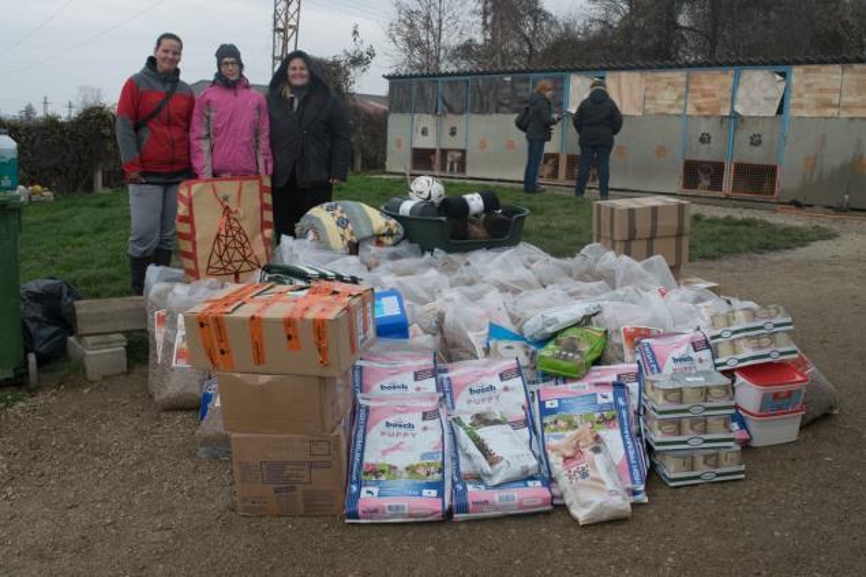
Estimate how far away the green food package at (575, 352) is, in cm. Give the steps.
Edges: (537, 352), (603, 352)
Actual size ~ 28.8 cm
Size in the image = 603 - 537 = 66 px
Focal length ~ 810 px
Depth = focal length * actual size / size in the image = 810 * 28.8 / 66 = 353.5 cm
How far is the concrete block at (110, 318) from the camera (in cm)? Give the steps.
Edges: (75, 318), (146, 313)
Actual size ~ 37.7 cm
Size in the image = sqrt((146 - 75)**2 + (318 - 313)**2) = 71 px
Depth = focal length * actual size / size in the image = 810 * 37.7 / 71 = 430.1 cm
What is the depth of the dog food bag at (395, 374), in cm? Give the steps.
Edges: (353, 375), (437, 372)
Actual size ~ 34.4 cm
Size in the image = sqrt((437 - 353)**2 + (375 - 372)**2) = 84 px
Depth = focal length * actual size / size in the image = 810 * 34.4 / 84 = 331.7 cm
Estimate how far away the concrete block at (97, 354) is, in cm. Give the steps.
Edges: (68, 355), (127, 355)
Actual size ~ 30.7 cm
Size in the image = 127 - 68 = 59 px
Depth = focal length * actual size / size in the image = 810 * 30.7 / 59 = 421.5 cm
